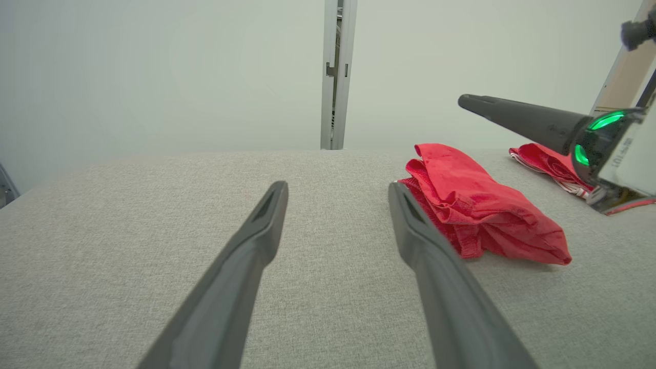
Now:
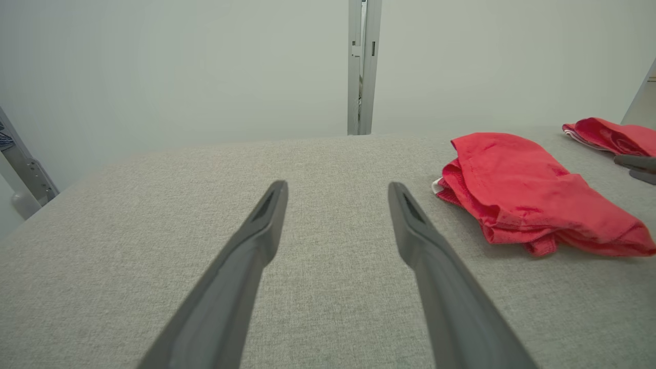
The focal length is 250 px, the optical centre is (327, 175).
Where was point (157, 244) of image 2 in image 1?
[119, 245]
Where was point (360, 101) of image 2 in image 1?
[332, 122]
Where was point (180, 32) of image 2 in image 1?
[159, 42]
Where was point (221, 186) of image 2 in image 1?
[187, 192]
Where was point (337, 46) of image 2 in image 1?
[312, 66]
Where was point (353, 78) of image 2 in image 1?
[327, 99]
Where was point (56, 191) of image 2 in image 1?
[16, 193]
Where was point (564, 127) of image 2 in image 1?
[510, 150]
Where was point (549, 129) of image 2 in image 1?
[498, 152]
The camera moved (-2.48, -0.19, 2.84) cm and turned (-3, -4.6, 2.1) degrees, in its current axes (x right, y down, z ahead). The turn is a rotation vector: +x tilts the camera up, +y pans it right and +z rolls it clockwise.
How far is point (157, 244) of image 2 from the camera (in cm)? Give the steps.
Match in image 1: (119, 245)
Lens distortion: too large to triangulate
Estimated depth ≈ 24.7 cm
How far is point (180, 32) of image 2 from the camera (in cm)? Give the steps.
Match in image 1: (159, 42)
Lens distortion: small
With the camera's turn undone = (159, 42) rotated by (3, 4.6, -2.1) degrees = (178, 38)
Parallax in y = 38 - 32 = 6 px, too small to triangulate
Estimated depth ≈ 60.0 cm
